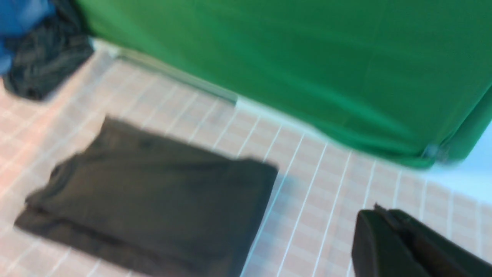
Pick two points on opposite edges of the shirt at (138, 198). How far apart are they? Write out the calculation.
Physical span: about 37.9 cm
Endpoints: (50, 173), (257, 233)
Span in the image = sqrt((257 - 50)^2 + (233 - 173)^2) = 216 px
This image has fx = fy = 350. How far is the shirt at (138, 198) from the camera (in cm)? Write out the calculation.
Distance = focal length * physical span / span in the image = 350 * 37.9 / 216 = 61.4 cm
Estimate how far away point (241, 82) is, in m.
0.75
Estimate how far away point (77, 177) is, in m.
0.61
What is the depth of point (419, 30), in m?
0.51
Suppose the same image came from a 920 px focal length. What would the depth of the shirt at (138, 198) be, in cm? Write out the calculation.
Distance = focal length * physical span / span in the image = 920 * 37.9 / 216 = 161.4 cm
